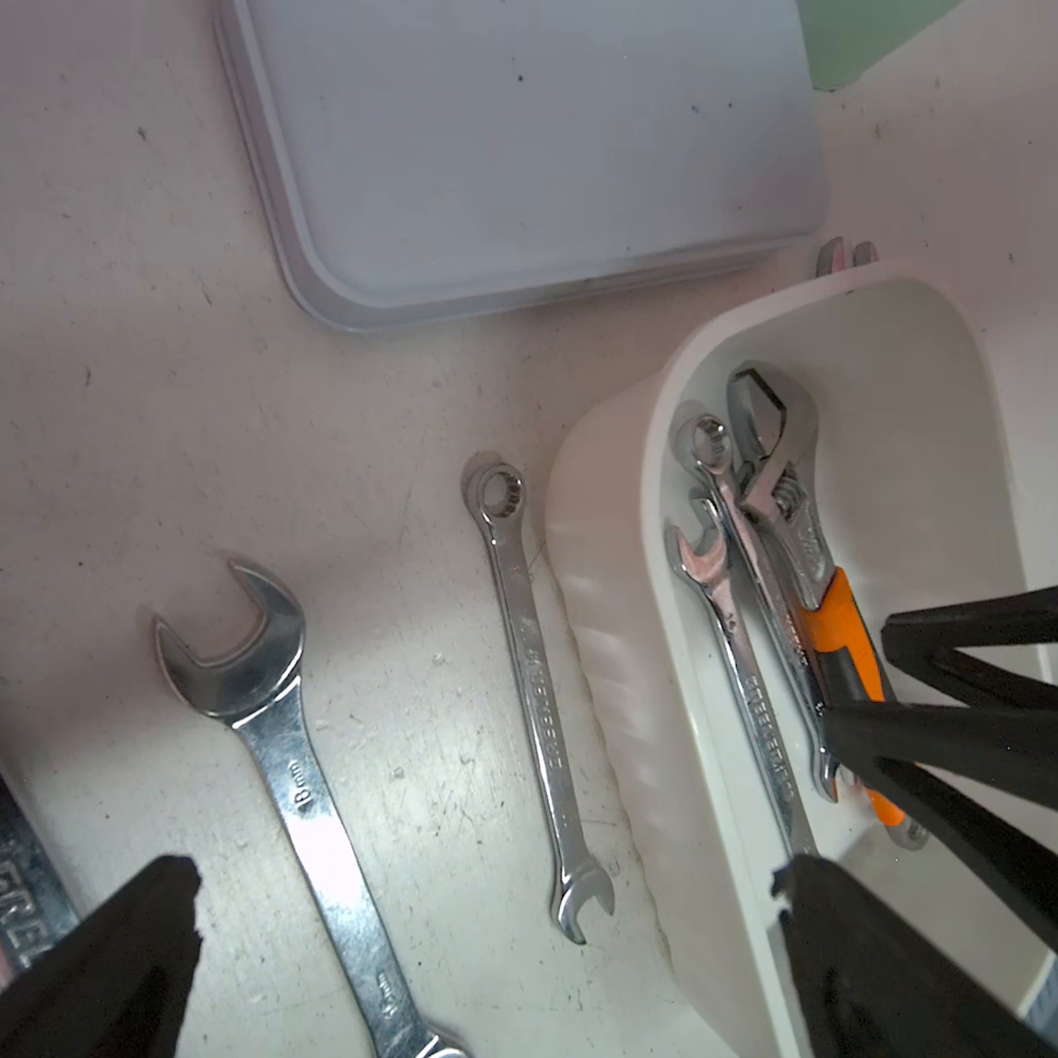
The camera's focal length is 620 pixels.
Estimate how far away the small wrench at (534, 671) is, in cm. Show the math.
Real size ≈ 13.8 cm
Opposite edges: (490, 464), (583, 901)
Size in the image = √((583 − 490)² + (901 − 464)²) = 447 px
Distance from the camera = focal length × real size / size in the image = 620 × 13.8 / 447 = 19.1 cm
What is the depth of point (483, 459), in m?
0.193
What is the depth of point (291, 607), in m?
0.164
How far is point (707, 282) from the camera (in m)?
0.237
